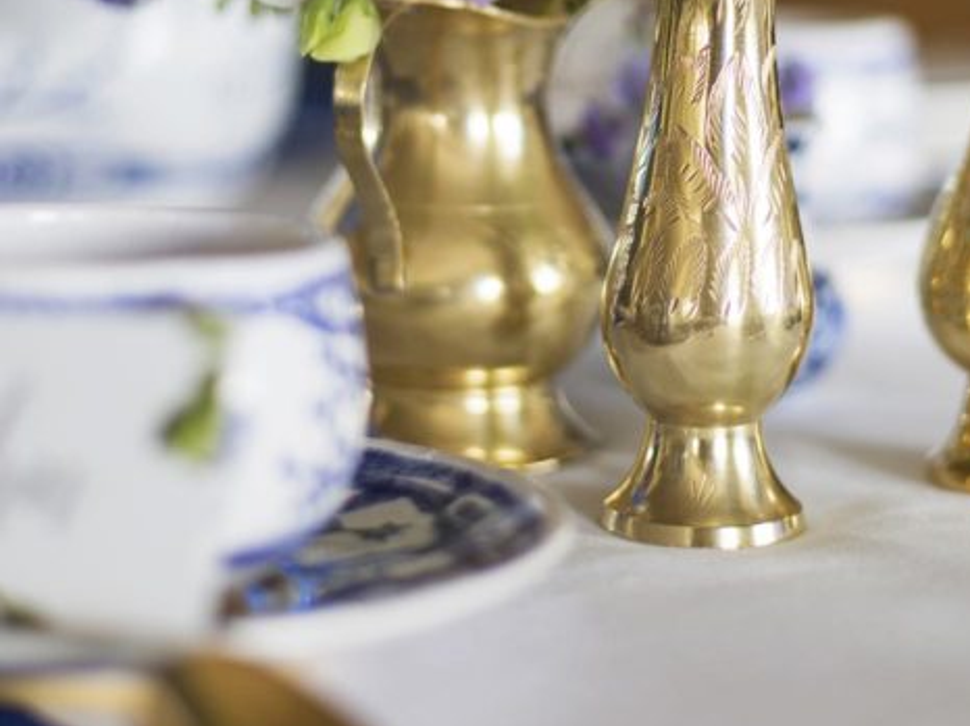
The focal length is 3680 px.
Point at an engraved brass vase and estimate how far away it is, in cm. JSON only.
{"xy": [708, 215], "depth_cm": 60.5}
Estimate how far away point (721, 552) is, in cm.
60.8
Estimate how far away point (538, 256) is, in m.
0.660
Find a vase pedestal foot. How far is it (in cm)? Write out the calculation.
Pixel: (483, 421)
Edge pixels: (373, 404), (592, 437)
Span in the image = sqrt((592 - 373)^2 + (437 - 404)^2) = 221 px
Actual span ≈ 4.0 cm
Distance from the camera = focal length * actual span / span in the image = 3680 * 4.0 / 221 = 66.6 cm
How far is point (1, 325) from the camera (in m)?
0.524
